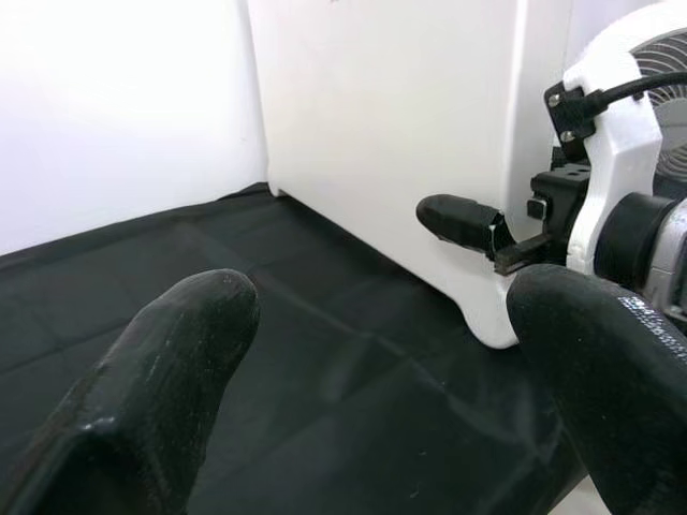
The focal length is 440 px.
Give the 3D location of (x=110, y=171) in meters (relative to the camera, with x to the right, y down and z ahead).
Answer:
(-0.323, -0.116, 0.597)

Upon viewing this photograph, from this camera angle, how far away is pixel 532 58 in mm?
224

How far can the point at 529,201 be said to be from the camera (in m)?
0.24

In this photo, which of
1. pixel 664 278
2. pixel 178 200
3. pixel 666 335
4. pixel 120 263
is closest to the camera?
pixel 666 335

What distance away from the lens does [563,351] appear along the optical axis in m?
0.08

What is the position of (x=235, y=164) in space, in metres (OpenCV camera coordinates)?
(-0.177, -0.147, 0.706)

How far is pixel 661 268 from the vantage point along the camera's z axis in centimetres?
18.3

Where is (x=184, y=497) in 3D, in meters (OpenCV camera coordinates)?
(-0.025, 0.038, 0.067)

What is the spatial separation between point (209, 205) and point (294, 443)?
481 mm

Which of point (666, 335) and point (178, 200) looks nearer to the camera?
point (666, 335)

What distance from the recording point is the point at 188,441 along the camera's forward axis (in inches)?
2.65

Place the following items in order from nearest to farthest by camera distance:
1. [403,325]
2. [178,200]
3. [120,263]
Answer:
[403,325] → [120,263] → [178,200]

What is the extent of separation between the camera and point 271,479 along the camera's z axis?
0.715 ft

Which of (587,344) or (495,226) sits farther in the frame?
(495,226)

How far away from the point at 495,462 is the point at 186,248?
40.4cm

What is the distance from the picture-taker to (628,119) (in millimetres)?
197

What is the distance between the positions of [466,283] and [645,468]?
25.5cm

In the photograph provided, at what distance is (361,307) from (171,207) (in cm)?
42.6

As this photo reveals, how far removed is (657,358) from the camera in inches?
2.41

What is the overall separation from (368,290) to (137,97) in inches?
17.83

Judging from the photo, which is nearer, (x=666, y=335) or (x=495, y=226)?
(x=666, y=335)

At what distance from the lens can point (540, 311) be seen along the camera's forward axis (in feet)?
0.29

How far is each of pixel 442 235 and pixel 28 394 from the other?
302 millimetres
